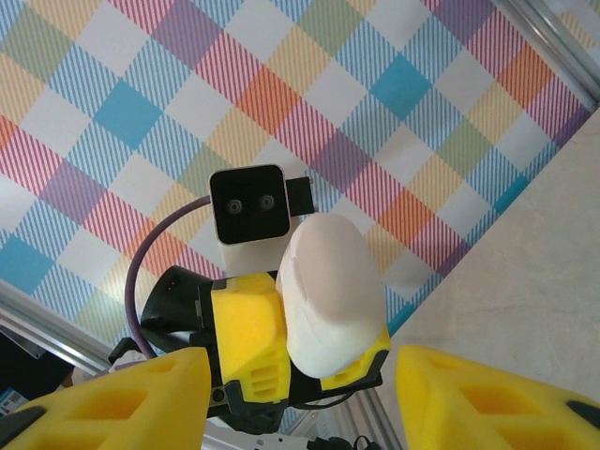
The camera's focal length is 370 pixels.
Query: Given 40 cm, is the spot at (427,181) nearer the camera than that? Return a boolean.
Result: False
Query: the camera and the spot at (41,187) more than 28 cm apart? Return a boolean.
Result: True
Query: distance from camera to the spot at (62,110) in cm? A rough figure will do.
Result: 63
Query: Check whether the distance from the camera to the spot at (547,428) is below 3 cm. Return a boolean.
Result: False
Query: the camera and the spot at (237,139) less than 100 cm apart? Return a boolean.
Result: True
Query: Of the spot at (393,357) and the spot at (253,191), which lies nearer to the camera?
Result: spot at (253,191)
